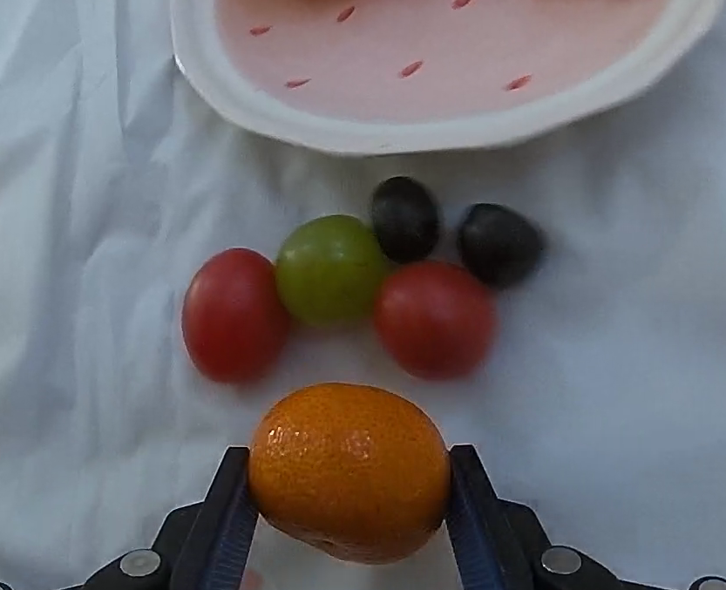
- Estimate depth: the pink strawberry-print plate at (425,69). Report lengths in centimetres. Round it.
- 16 centimetres.
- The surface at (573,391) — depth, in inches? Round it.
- Looks like 5 inches.
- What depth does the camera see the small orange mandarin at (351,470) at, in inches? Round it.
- It's roughly 4 inches from the lens.
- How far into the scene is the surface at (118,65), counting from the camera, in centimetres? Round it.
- 19 centimetres from the camera.
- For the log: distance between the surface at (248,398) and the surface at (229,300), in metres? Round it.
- ~0.03 metres
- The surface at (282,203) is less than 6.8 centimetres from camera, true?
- no
